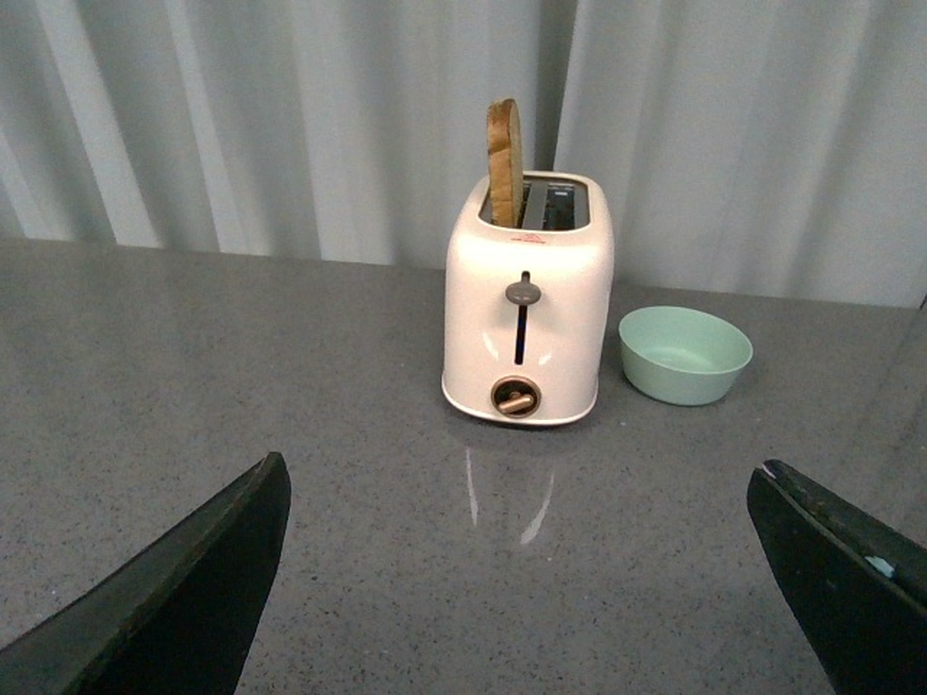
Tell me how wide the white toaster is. approximately 0.119 m
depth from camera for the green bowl approximately 0.586 m
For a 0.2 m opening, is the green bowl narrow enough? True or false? true
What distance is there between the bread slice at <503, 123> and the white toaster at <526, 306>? approximately 0.146 m
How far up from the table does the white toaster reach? approximately 0.165 m
